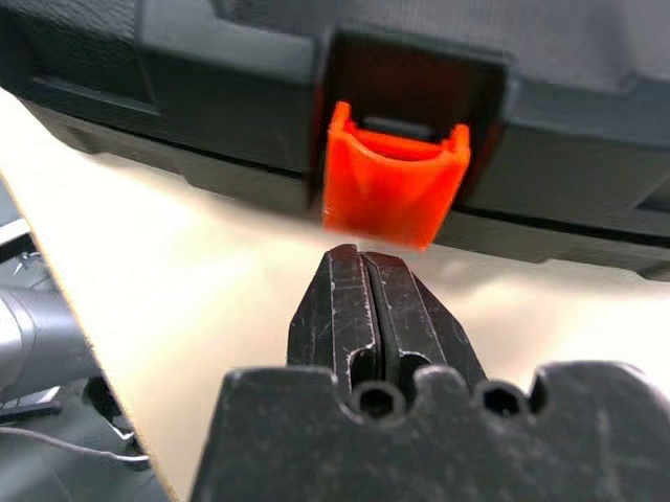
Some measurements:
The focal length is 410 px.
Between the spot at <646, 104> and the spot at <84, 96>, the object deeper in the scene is the spot at <84, 96>.
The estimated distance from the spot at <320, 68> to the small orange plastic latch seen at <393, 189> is 0.027 metres.
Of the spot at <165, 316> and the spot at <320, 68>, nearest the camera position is the spot at <320, 68>.
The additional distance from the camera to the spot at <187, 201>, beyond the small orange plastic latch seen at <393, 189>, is 0.051 metres.
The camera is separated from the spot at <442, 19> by 0.080 metres.
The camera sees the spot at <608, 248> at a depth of 0.108 metres.
